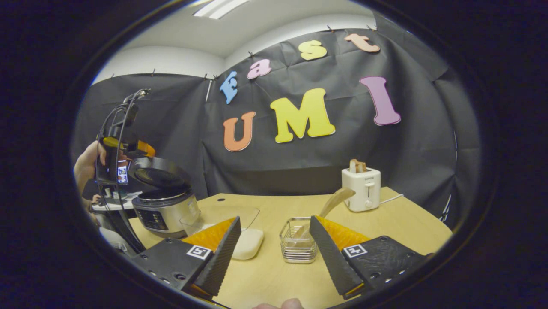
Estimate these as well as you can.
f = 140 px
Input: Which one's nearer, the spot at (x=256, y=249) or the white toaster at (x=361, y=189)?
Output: spot at (x=256, y=249)
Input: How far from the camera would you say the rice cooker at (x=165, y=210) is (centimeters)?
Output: 30.8
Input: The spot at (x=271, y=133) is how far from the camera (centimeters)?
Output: 83.8
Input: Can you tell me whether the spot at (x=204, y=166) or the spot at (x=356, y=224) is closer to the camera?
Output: spot at (x=356, y=224)
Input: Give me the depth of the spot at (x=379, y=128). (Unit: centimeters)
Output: 51.4
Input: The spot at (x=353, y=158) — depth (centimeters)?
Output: 61.1
